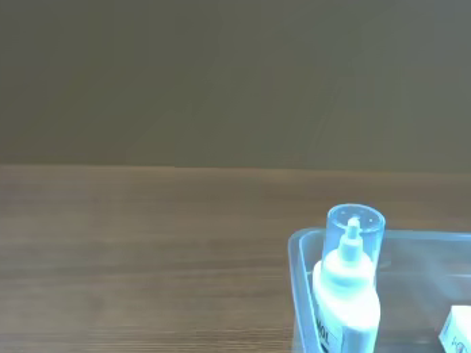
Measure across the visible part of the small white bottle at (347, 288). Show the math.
True span ≈ 3.3 cm
Opposite edges: (313, 287), (376, 290)
Span in the image = √((376 − 313)² + (290 − 287)²) = 63 px
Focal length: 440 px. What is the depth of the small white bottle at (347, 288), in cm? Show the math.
Distance = focal length × true span ÷ span in the image = 440 × 3.3 ÷ 63 = 23.0 cm
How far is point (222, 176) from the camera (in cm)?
59.1
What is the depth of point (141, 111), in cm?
56.1
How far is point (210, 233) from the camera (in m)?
0.47
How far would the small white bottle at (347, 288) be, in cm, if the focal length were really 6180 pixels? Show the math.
Distance = focal length × true span ÷ span in the image = 6180 × 3.3 ÷ 63 = 323.7 cm
